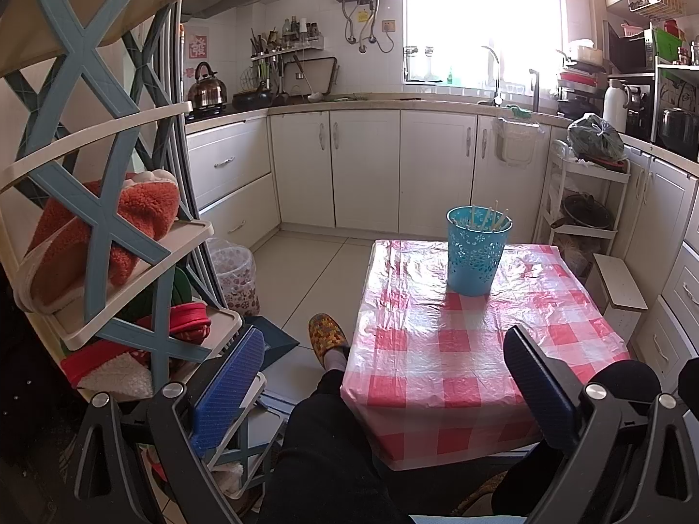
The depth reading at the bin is 0.981 metres.
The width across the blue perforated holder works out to 0.112 metres.
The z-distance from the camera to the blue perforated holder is 0.540 metres.
